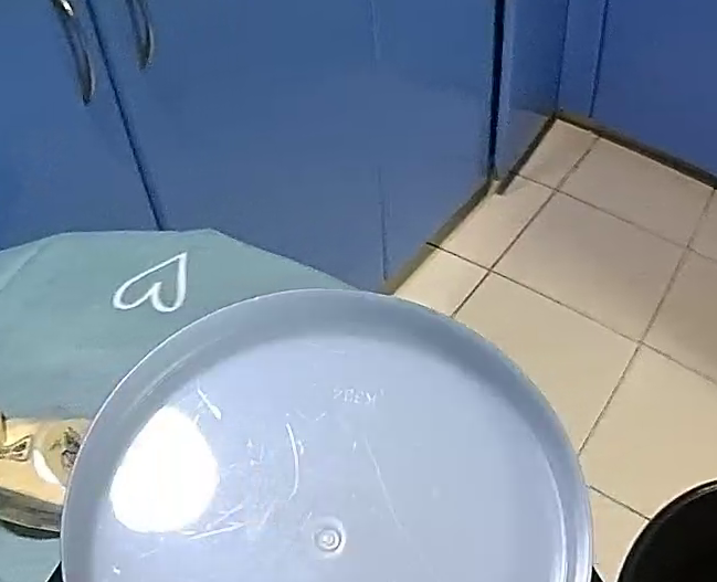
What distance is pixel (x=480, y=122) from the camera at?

That's 1.217 m.

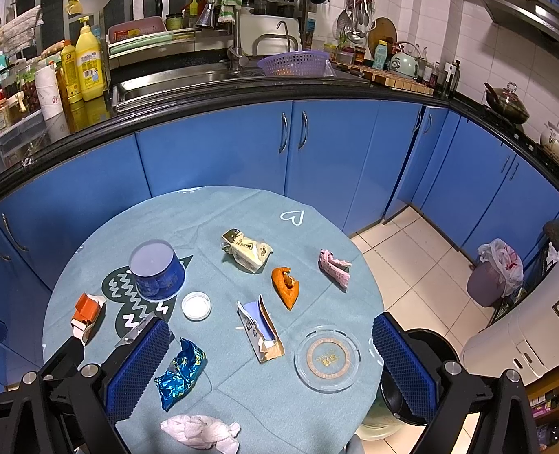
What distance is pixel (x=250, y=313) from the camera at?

That's 0.311 m.

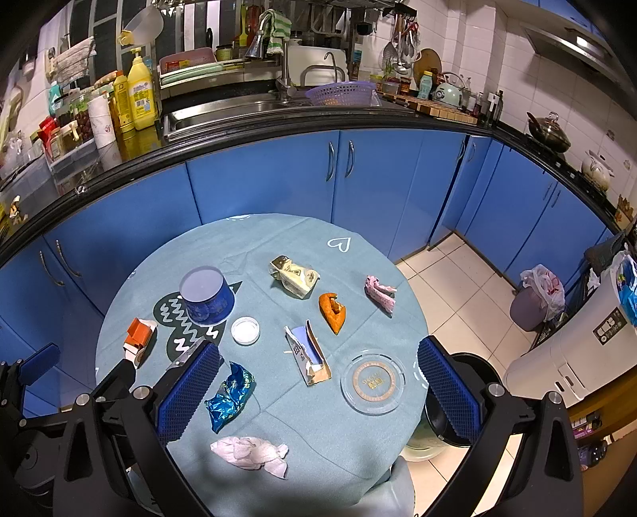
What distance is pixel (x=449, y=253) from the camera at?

That's 1.389 m.

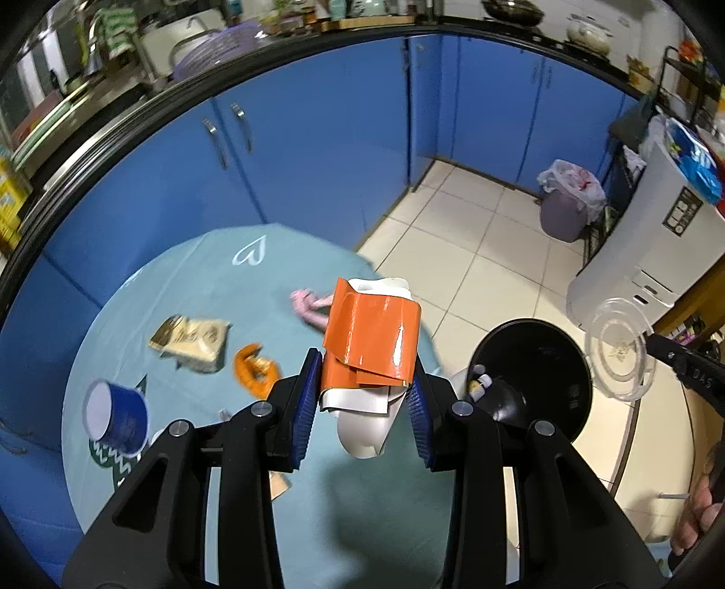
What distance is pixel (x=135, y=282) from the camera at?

That's 0.332 m.

